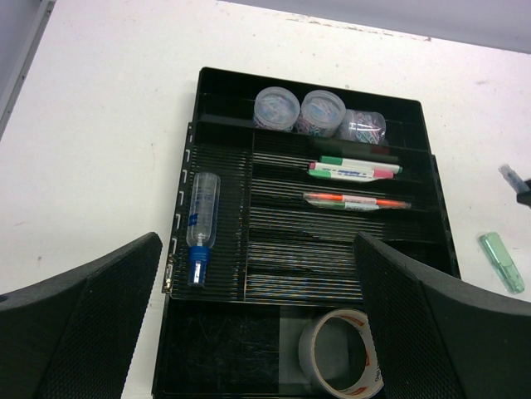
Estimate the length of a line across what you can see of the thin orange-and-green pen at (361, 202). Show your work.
Actual size ≈ 15.1 cm
Opposite edges: (303, 198), (410, 207)
Size in the image = sqrt((410 - 303)^2 + (207 - 198)^2) = 107 px
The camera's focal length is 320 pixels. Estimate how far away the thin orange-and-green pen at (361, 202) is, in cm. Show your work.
Depth = focal length * actual size / size in the image = 320 * 15.1 / 107 = 45.2 cm
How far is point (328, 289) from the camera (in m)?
0.383
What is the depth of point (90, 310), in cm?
9.3
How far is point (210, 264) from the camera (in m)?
0.367
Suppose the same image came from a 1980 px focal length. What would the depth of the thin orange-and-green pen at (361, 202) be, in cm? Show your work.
Depth = focal length * actual size / size in the image = 1980 * 15.1 / 107 = 279.4 cm
